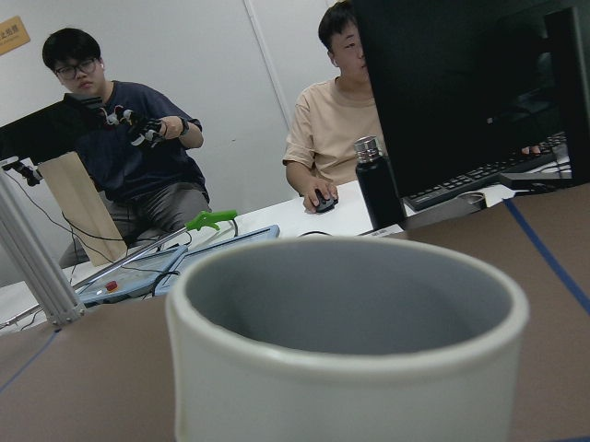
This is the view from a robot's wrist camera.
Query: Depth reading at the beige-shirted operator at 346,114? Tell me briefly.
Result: Maybe 1509 millimeters.
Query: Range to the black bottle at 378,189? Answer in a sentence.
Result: That's 787 millimeters.
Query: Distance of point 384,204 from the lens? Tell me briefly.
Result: 796 millimeters, roughly.
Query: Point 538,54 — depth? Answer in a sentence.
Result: The depth is 671 millimeters.
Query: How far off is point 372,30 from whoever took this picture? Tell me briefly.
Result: Around 604 millimeters.
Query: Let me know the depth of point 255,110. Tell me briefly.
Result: Estimated at 2525 millimeters.
